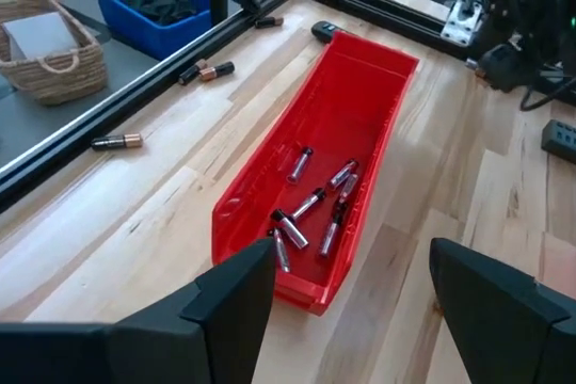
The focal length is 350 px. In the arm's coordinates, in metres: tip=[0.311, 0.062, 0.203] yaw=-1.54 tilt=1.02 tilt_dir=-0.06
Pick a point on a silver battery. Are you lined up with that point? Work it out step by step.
Silver battery: at (339, 177)
Going straight down, the gripper lands at: (301, 382)
Offset right in the picture ≈ 0.032 m
Offset up in the picture ≈ 0.201 m
Picture right, in the arm's axes = (cos(yaw), sin(yaw)) = (cos(-1.54), sin(-1.54)) = (0.031, -1.000)
Picture up, in the arm's axes = (-sin(yaw), cos(yaw)) = (1.000, 0.031)
Move = offset right × picture right + offset up × picture up = 0.032 × (0.031, -1.000) + 0.201 × (1.000, 0.031) = (0.202, -0.026) m
Goal = tip + move = (0.311, 0.062) + (0.202, -0.026) = (0.513, 0.036) m
Length of the move = √(0.202² + (-0.026)²) = 0.204 m
Lined up (within 0.02 m)? 0.204 ≥ 0.02, so no
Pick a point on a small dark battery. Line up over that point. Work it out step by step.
Small dark battery: at (122, 142)
Going straight down, the gripper lands at: (301, 382)
Offset right in the picture ≈ -0.207 m
Offset up in the picture ≈ 0.223 m
Picture right, in the arm's axes = (cos(yaw), sin(yaw)) = (cos(-1.54), sin(-1.54)) = (0.031, -1.000)
Picture up, in the arm's axes = (-sin(yaw), cos(yaw)) = (1.000, 0.031)
Move = offset right × picture right + offset up × picture up = -0.207 × (0.031, -1.000) + 0.223 × (1.000, 0.031) = (0.217, 0.214) m
Goal = tip + move = (0.311, 0.062) + (0.217, 0.214) = (0.528, 0.276) m
Length of the move = √(0.217² + 0.214²) = 0.305 m
Already lined up (within 0.02 m)? 0.305 ≥ 0.02, so no
